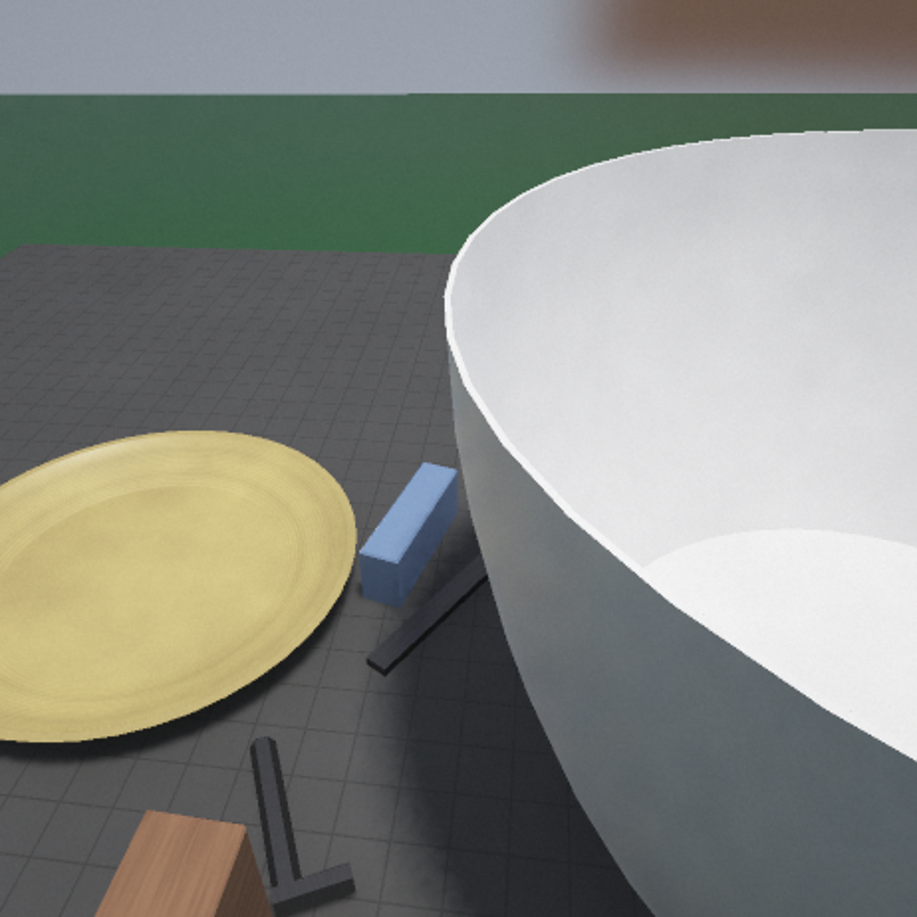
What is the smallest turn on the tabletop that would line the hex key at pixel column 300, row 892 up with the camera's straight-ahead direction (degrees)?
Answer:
20
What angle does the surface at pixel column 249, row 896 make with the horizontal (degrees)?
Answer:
90
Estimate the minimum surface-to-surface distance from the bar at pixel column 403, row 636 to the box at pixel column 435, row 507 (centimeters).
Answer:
0.7
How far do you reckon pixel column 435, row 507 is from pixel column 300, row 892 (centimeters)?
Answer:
13.6
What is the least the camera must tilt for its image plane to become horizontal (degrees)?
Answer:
55
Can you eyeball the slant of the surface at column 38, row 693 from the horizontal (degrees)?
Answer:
21
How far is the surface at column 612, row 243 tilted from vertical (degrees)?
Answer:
9
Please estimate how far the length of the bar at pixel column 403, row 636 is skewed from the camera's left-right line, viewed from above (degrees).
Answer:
53
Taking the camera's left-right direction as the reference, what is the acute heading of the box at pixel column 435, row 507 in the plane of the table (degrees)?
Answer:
69
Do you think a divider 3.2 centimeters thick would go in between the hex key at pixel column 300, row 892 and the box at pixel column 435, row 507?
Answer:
Yes.
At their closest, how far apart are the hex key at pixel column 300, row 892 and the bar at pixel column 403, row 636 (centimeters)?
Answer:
3.9
